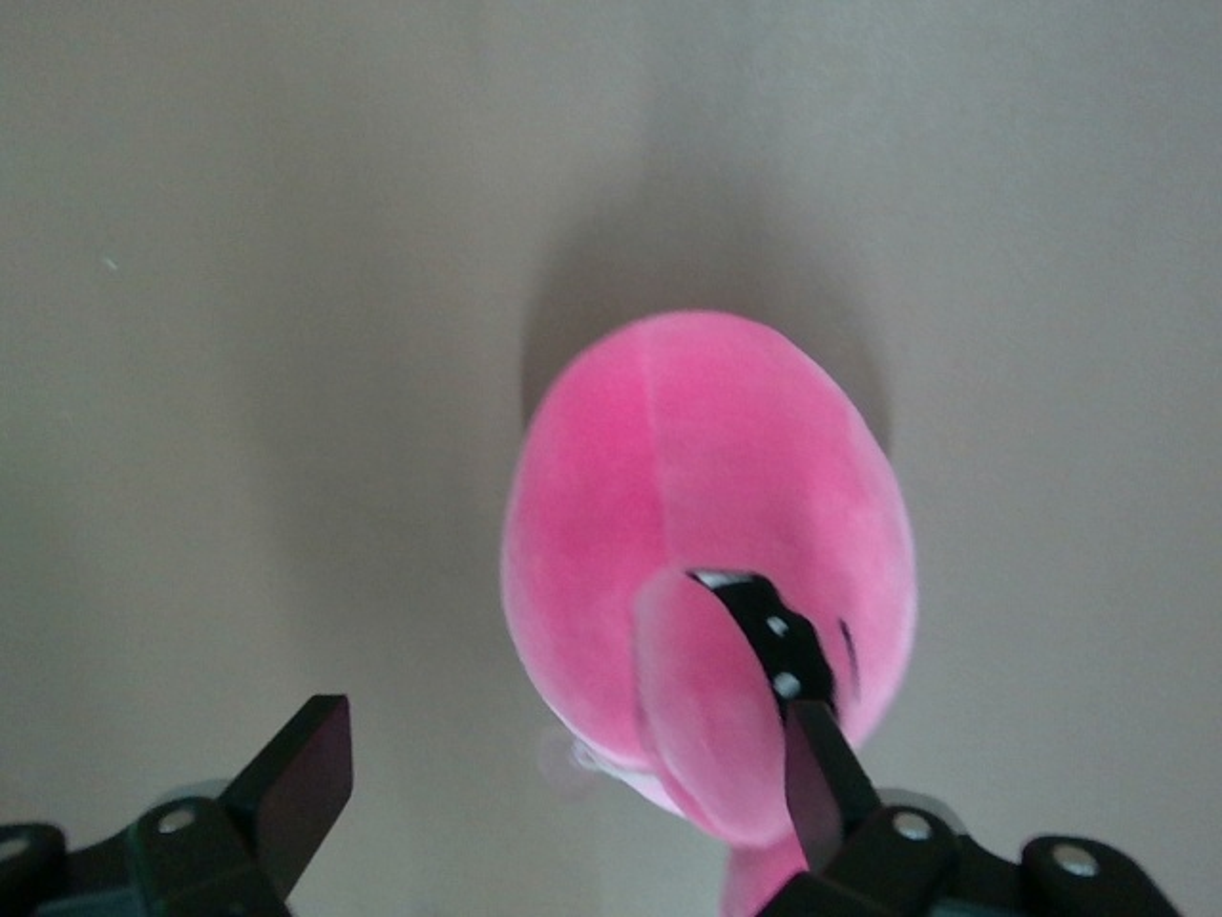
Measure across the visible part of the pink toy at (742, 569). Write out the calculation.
Actual size ≈ 12.1 cm
Opposite edges: (564, 721), (880, 453)
Size in pixels = sqrt((880 - 564)^2 + (721 - 453)^2) = 414 px
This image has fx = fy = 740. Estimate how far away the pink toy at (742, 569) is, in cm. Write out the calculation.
Depth = focal length * actual size / size in pixels = 740 * 12.1 / 414 = 21.6 cm
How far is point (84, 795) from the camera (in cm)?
49.1
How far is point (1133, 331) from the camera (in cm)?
26.5
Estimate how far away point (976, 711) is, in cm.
34.2
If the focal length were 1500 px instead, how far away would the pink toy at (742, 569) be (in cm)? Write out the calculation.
Depth = focal length * actual size / size in pixels = 1500 * 12.1 / 414 = 43.8 cm
